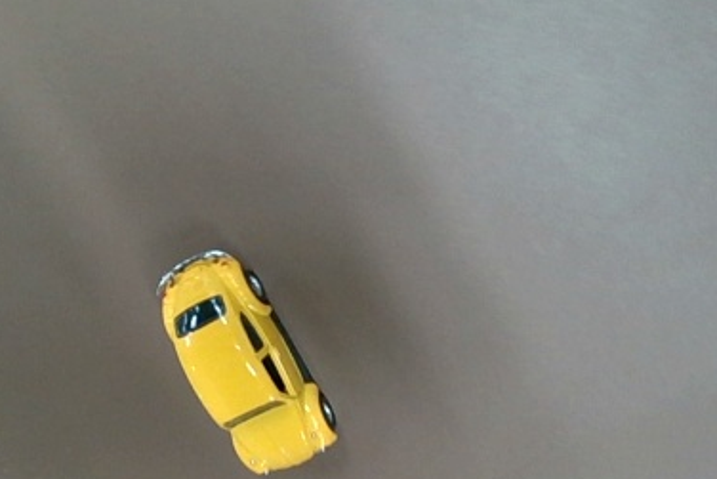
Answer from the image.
Prompt: Compute the real length of the car seen at [245, 365]. I need it in inches. Number only.
Response: 4.2

Prompt: To grasp the car seen at [245, 365], what opening width is needed (inches)? Number only.
Response: 2.0

Prompt: From where this photo was taken, how far away is the car seen at [245, 365] (inches)? Number only.
Response: 12.5

